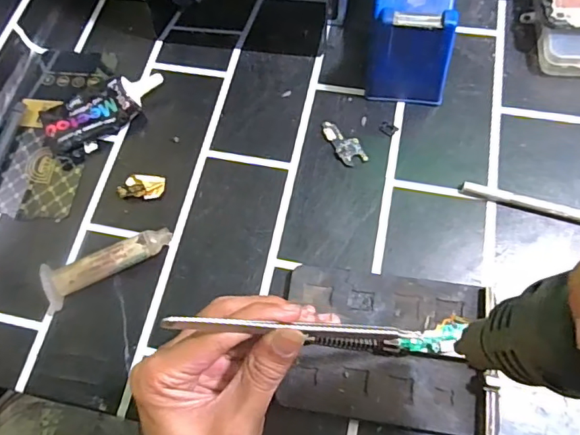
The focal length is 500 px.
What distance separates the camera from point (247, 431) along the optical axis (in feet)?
0.787

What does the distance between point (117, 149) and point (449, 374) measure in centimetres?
28.7

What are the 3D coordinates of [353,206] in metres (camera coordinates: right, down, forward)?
(0.045, -0.008, 0.359)

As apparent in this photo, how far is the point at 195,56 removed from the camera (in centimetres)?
42.6

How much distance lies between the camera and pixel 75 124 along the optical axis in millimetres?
383

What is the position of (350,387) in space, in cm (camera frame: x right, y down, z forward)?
(3.6, 10.3, 30.6)

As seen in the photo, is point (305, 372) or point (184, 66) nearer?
point (305, 372)

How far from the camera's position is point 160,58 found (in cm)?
42.4

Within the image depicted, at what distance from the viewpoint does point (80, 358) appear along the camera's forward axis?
0.323m

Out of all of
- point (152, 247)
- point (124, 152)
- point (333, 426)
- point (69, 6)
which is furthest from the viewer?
point (69, 6)

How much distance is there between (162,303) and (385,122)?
21.2 centimetres

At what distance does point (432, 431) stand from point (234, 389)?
0.125 metres

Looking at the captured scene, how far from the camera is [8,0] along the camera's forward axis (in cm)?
39.3

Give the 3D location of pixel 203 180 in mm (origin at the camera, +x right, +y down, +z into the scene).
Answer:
(-65, -28, 373)

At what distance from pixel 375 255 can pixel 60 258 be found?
0.728 feet

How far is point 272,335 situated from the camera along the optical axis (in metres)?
0.244

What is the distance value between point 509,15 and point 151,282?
358 mm

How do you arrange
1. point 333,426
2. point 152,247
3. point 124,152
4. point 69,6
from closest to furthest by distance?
point 333,426
point 152,247
point 124,152
point 69,6

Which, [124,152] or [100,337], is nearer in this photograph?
[100,337]

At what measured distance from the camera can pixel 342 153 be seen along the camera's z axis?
372 mm

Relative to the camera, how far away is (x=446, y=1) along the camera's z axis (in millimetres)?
371

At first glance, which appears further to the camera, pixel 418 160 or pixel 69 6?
pixel 69 6

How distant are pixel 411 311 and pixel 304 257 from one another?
77mm
